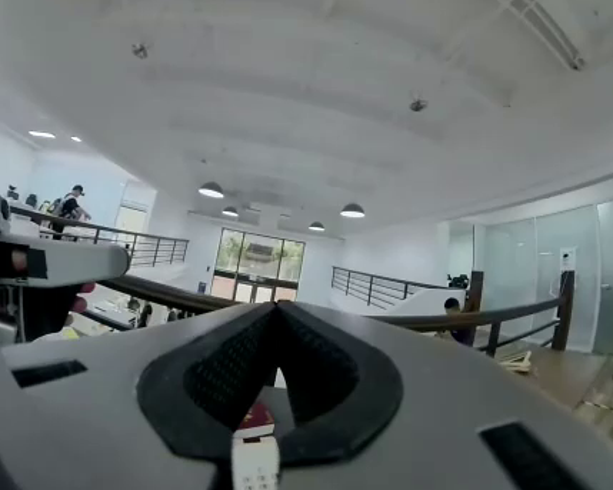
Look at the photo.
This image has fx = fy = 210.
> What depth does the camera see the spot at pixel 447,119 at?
Depth: 292.4 cm.
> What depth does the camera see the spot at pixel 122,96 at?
Depth: 244.1 cm.
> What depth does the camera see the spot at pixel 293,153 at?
Depth: 450.5 cm.
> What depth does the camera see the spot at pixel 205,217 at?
Depth: 732.3 cm.
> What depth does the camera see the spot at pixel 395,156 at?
Depth: 425.7 cm.
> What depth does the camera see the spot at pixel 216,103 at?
Depth: 308.3 cm.
